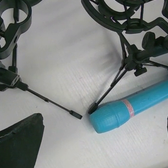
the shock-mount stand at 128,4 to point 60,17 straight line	214 millimeters
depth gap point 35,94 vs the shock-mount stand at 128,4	152 millimeters
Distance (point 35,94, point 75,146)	118 millimeters
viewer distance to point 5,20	368 millimeters
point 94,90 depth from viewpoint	385 millimeters
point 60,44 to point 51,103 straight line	105 millimeters
